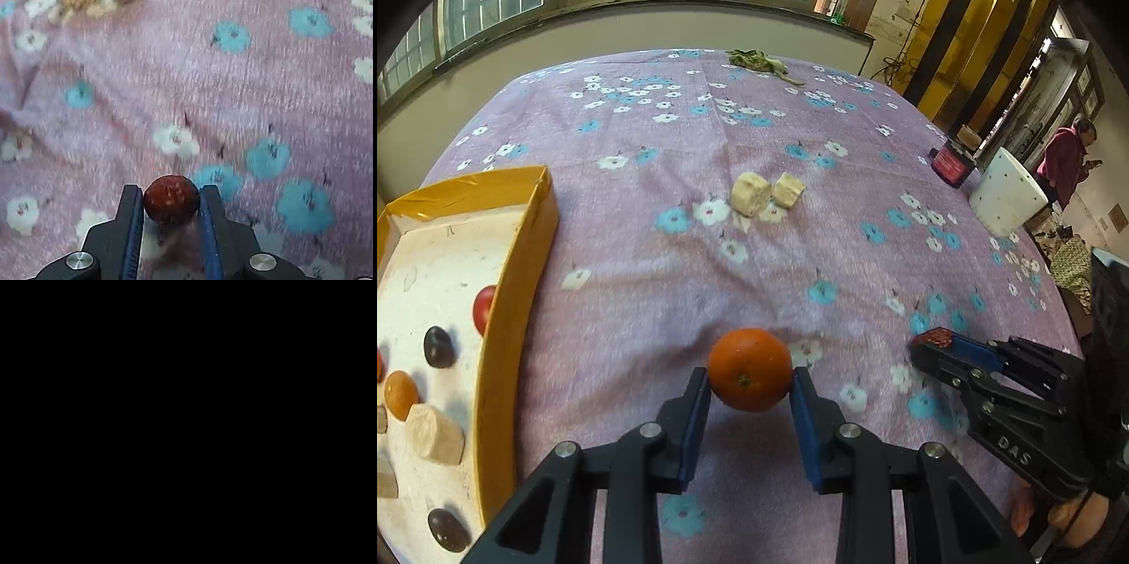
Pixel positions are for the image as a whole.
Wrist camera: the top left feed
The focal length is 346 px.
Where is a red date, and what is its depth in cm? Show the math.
Location: (171, 198)
Endpoints: (171, 174), (171, 225)
Span in pixels = 225 - 174 = 51 px
Actual span: about 1.9 cm
Distance = focal length * actual span / span in pixels = 346 * 1.9 / 51 = 12.9 cm
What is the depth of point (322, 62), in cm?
16.4
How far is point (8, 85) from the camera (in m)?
0.189
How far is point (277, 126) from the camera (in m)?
0.147
